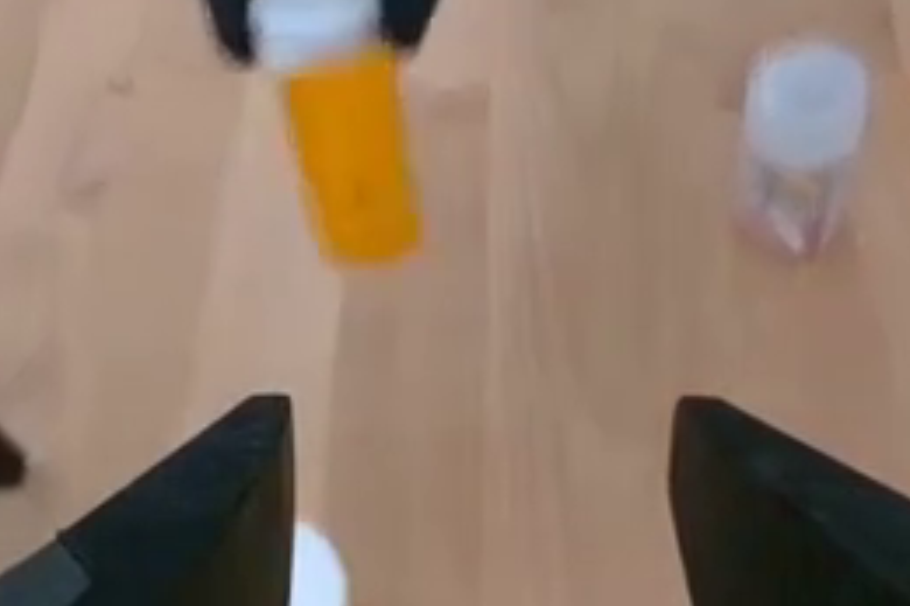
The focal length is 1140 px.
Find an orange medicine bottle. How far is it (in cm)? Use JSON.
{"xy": [316, 5], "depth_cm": 19.4}
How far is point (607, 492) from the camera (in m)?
0.315
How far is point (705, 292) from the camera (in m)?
0.345
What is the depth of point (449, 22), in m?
0.432
